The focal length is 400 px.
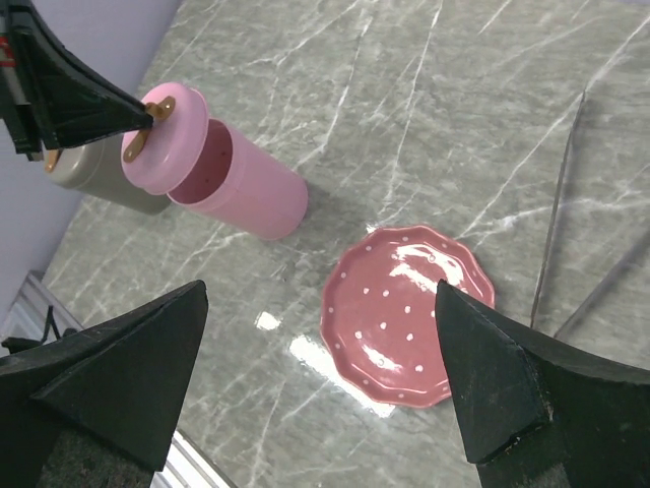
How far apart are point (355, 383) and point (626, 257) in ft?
0.974

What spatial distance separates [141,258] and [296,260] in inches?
11.97

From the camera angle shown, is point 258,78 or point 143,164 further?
point 258,78

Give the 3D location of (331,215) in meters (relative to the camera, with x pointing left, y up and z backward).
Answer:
(0.001, 0.035, -0.527)

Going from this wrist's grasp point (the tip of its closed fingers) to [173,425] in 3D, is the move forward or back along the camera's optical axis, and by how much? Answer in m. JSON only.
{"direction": "back", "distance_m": 0.029}

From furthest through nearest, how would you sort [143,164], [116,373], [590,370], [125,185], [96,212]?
[96,212]
[125,185]
[143,164]
[116,373]
[590,370]

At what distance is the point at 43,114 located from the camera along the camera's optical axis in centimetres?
29.5

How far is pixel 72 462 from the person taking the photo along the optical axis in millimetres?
76

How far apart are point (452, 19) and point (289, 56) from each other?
24.9 centimetres

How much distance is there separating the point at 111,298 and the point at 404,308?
51.8 cm

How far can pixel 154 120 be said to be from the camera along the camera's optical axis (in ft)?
1.216

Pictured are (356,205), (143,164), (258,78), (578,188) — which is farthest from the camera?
(258,78)

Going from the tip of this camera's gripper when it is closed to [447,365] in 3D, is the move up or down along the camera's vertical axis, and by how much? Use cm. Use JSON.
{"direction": "down", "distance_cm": 2.3}

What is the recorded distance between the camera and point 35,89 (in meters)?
0.281

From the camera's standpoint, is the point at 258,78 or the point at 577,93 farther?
the point at 258,78

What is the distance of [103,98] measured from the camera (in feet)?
1.058

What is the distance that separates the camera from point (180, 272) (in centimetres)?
62.3

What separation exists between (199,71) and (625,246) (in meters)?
0.693

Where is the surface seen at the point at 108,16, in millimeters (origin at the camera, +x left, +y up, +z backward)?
(413, 414, -727)

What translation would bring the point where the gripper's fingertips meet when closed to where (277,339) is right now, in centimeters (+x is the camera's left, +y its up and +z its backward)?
(6.6, -10.8, -37.1)

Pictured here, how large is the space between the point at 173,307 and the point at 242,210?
0.346m

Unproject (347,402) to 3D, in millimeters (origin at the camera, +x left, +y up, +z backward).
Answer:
(-18, -185, -461)

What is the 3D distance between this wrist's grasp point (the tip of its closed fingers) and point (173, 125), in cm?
27.8

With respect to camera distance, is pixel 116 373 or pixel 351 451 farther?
pixel 351 451

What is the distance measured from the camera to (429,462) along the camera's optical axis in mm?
410

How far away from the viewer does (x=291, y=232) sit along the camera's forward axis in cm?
54.8

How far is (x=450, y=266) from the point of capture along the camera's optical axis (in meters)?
0.435
